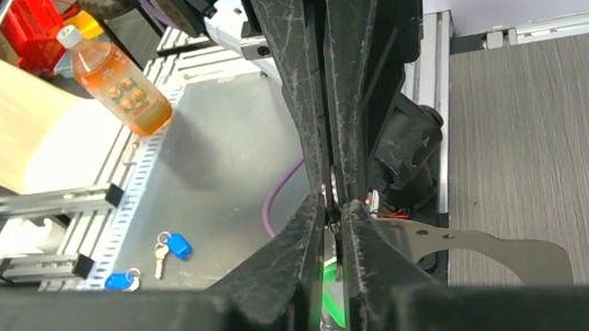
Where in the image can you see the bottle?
(120, 84)

